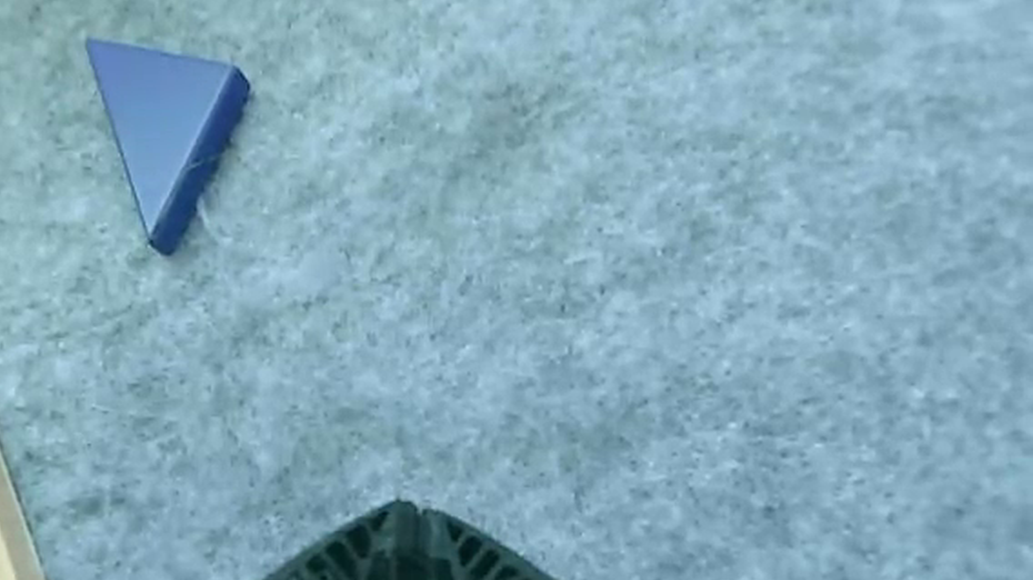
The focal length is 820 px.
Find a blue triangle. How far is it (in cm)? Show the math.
Position in the image: (170, 117)
Endpoints: (119, 149), (242, 109)
Span in pixels = √((242 - 119)² + (149 - 109)²) = 129 px
Physical span ≈ 3.0 cm
Distance from the camera = focal length × physical span / span in pixels = 820 × 3.0 / 129 = 19.1 cm
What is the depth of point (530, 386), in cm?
16.0
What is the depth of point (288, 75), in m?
0.20
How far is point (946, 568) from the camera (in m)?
0.13
